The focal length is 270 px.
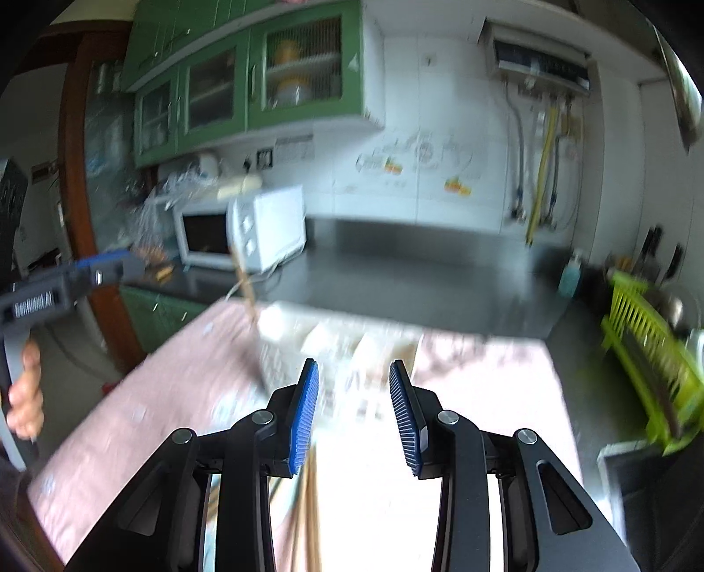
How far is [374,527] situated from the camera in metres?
0.217

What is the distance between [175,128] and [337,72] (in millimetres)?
653

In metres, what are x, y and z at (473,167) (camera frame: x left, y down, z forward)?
(-0.435, -0.470, 0.812)

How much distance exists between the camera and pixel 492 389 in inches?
15.33

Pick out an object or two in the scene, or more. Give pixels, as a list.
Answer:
- caddy (334, 352)

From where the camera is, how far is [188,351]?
0.477 m

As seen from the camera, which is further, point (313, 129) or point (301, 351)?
point (313, 129)

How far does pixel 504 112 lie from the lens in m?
0.669

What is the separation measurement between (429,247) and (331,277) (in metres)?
0.412

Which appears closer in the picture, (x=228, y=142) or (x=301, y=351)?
(x=301, y=351)

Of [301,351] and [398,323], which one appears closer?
[301,351]

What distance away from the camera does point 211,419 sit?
1.119 feet

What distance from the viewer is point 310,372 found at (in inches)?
4.14

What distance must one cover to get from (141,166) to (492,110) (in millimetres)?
1461

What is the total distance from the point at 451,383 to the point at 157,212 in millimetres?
1283

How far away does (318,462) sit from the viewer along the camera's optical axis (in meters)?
0.296

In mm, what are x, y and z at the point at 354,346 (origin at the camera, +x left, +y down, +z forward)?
(-4, 57, 325)

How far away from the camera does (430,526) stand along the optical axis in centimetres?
21.1
